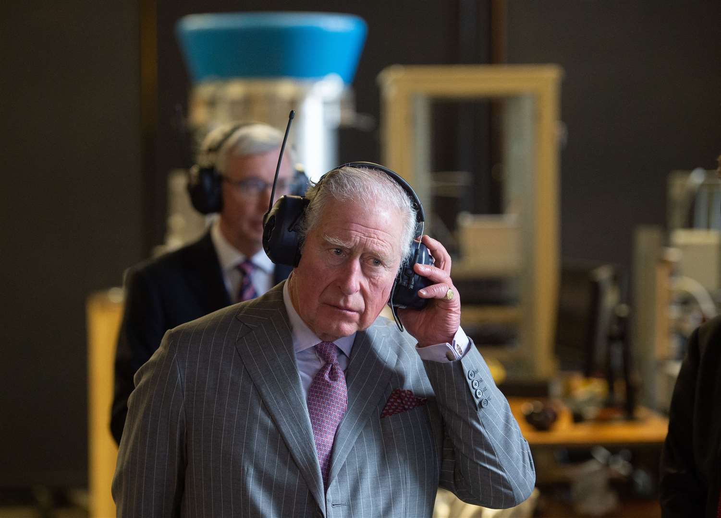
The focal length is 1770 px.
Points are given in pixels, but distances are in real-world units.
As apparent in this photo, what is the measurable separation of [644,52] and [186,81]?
2.87m

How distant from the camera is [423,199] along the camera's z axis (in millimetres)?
9578

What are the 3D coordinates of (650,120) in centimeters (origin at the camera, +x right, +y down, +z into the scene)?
(182, -87, 1115)

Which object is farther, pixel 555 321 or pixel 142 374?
pixel 555 321

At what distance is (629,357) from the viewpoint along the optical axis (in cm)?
746

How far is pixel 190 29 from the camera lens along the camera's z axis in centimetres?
863

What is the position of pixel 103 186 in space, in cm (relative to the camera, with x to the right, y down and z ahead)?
(-159, -45, 1097)

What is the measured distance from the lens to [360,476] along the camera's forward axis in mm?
2865

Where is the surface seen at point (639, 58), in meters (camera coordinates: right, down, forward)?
(1.75, -1.26, 11.13)

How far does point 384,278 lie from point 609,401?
197 inches

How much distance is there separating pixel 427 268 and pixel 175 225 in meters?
5.40

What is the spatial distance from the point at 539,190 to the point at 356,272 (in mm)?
6633

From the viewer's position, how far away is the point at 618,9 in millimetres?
11062

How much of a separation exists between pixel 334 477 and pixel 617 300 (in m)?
5.38

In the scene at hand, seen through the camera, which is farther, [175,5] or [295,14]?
[175,5]

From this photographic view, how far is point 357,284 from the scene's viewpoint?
2.80m

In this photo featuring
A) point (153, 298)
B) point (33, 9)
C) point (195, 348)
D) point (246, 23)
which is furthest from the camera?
point (33, 9)

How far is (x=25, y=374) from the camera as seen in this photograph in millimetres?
10906

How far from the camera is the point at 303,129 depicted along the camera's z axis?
337 inches

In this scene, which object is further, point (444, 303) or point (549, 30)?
point (549, 30)

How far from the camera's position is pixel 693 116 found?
1118 centimetres

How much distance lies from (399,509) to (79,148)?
27.1 feet

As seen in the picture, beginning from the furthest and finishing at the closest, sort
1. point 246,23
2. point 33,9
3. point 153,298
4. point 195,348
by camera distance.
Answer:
1. point 33,9
2. point 246,23
3. point 153,298
4. point 195,348
